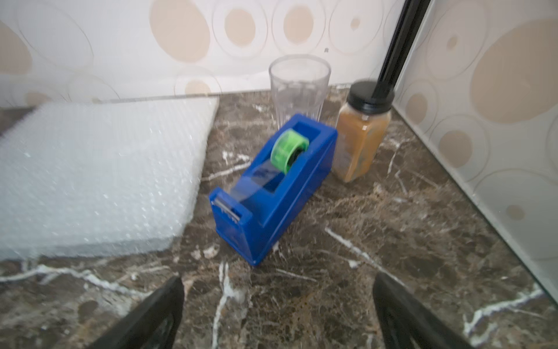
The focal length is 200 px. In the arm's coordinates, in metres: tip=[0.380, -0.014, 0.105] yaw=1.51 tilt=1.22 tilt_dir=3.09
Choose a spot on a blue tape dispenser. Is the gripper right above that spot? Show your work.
Blue tape dispenser: at (295, 178)
Where the gripper would land: (281, 321)
Gap right in the image ≈ 0.014 m
Gap up in the image ≈ 0.093 m
Image right, in the arm's axes = (cos(yaw), sin(yaw)) = (cos(1.51), sin(1.51)) = (0.061, 0.998)
Image up, in the arm's axes = (-sin(yaw), cos(yaw)) = (-0.998, 0.061)
Move = gap right * image right + gap up * image up = 0.014 * (0.061, 0.998) + 0.093 * (-0.998, 0.061) = (-0.092, 0.020) m
Target = tip + move = (0.380, -0.014) + (-0.092, 0.020) = (0.288, 0.006) m
Length of the move = sqrt((-0.092)^2 + 0.020^2) = 0.094 m
Lined up (within 0.02 m)? 0.094 >= 0.02, so no
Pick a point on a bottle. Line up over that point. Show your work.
Bottle: at (365, 114)
Where the gripper would land: (281, 321)
Gap right in the image ≈ 0.084 m
Gap up in the image ≈ 0.144 m
Image right, in the arm's axes = (cos(yaw), sin(yaw)) = (cos(1.51), sin(1.51)) = (0.061, 0.998)
Image up, in the arm's axes = (-sin(yaw), cos(yaw)) = (-0.998, 0.061)
Move = gap right * image right + gap up * image up = 0.084 * (0.061, 0.998) + 0.144 * (-0.998, 0.061) = (-0.139, 0.093) m
Target = tip + move = (0.380, -0.014) + (-0.139, 0.093) = (0.241, 0.079) m
Length of the move = sqrt((-0.139)^2 + 0.093^2) = 0.167 m
Lined up already (within 0.02 m)? 0.167 >= 0.02, so no
